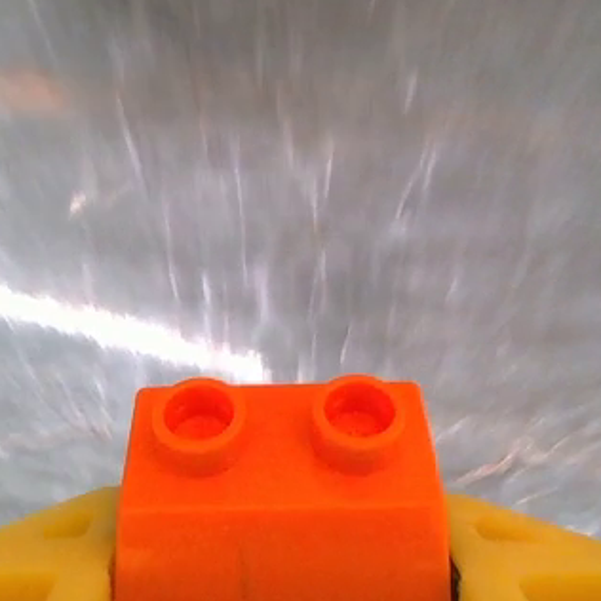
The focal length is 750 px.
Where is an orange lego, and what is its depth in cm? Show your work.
Position in the image: (286, 565)
Endpoints: (116, 542), (447, 542)
Apparent size = 447 - 116 = 331 px
Actual size ≈ 3.1 cm
Distance from the camera = focal length · actual size / apparent size = 750 · 3.1 / 331 = 7.0 cm
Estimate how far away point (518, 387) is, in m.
0.20
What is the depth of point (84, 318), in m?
0.17
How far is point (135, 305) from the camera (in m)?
0.17
